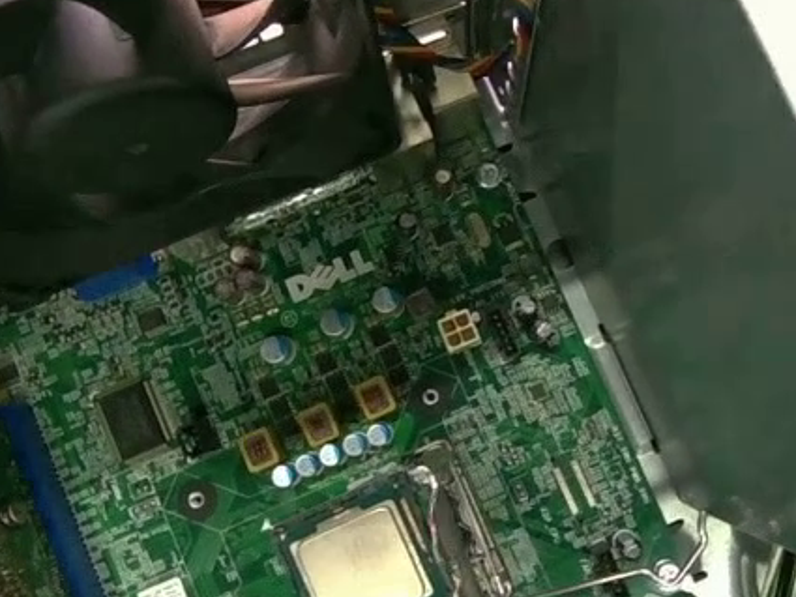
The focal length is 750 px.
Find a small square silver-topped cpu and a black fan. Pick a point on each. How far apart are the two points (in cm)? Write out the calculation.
Small square silver-topped cpu: pixel (362, 573), depth ≈ 21.2 cm
Black fan: pixel (96, 120), depth ≈ 11.7 cm
Gap in the image plane ≈ 10.5 cm
Depth gap = 21.2 - 11.7 = 9.5 cm
Straight-line distance = sqrt(gap in the image plane^2 + depth gap^2) = sqrt(10.5^2 + 9.5^2) = 14.2 cm
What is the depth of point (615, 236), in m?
0.182
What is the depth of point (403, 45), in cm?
18.3
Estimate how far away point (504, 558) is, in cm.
22.0
